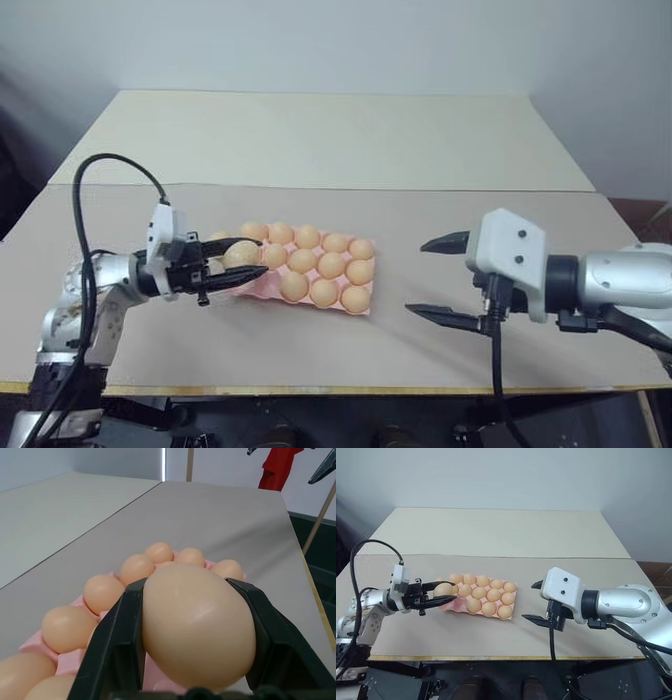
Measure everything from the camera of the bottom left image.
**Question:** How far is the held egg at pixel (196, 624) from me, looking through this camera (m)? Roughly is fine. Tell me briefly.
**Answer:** The held egg at pixel (196, 624) lies at roughly 0.06 m from the camera.

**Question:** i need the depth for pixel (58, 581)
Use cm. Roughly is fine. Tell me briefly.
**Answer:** Pixel (58, 581) is at a depth of 27 cm.

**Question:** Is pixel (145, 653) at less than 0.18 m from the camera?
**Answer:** Yes

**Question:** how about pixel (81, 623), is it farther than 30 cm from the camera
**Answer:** No

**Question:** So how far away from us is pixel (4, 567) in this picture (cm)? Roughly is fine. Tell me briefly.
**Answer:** In this image, the depth of pixel (4, 567) is roughly 30 cm.

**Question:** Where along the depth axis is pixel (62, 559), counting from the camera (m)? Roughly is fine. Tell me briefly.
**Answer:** Seen from the camera, pixel (62, 559) lies at a depth of 0.31 m.

